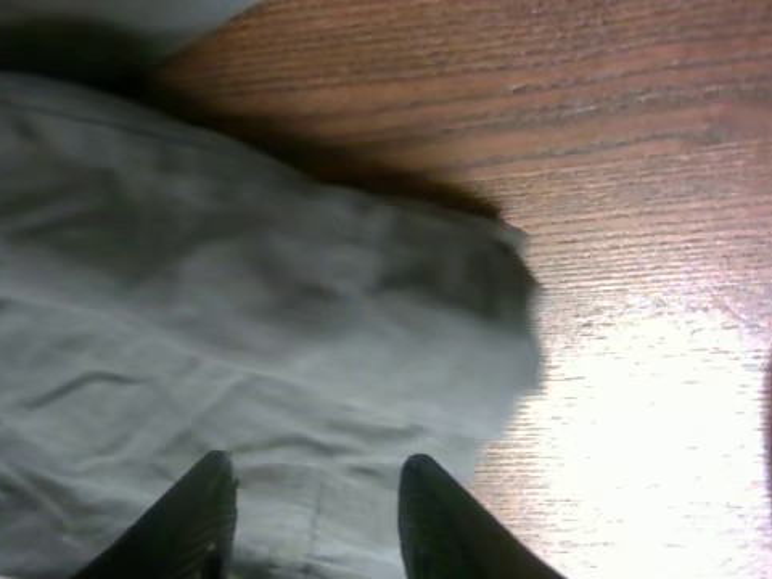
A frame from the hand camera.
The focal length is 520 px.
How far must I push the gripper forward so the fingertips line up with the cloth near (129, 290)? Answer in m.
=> Something like 0.077 metres.
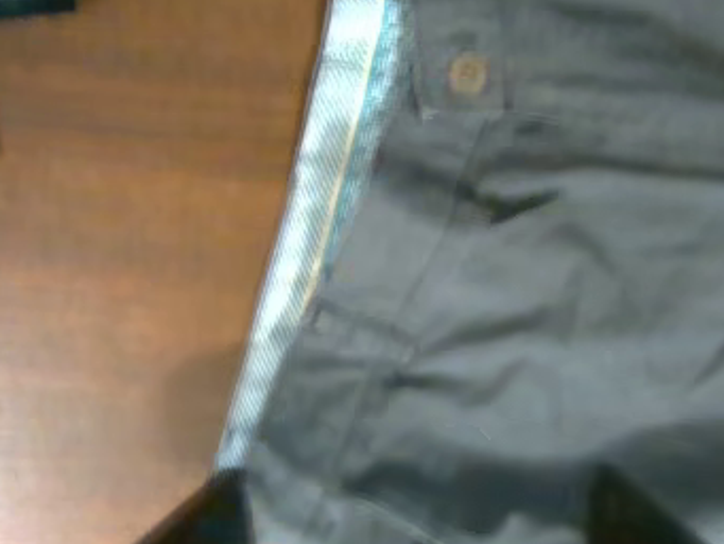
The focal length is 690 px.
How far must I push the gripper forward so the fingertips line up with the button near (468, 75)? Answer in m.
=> Something like 0.212 metres.
